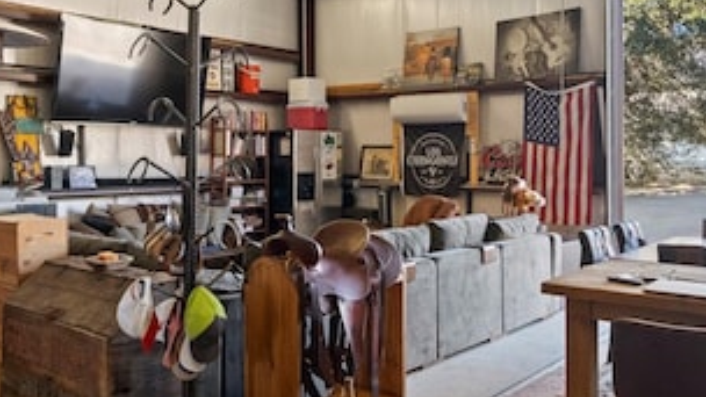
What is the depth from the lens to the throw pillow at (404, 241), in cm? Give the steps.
Edge pixels: (372, 235), (430, 234)
Actual size across the line of sight ≈ 40.6 cm
Size in pixels = sqrt((430 - 372)^2 + (235 - 234)^2) = 58 px
Focal length ≈ 670 px
Distance = focal length * actual size / size in pixels = 670 * 40.6 / 58 = 469.0 cm
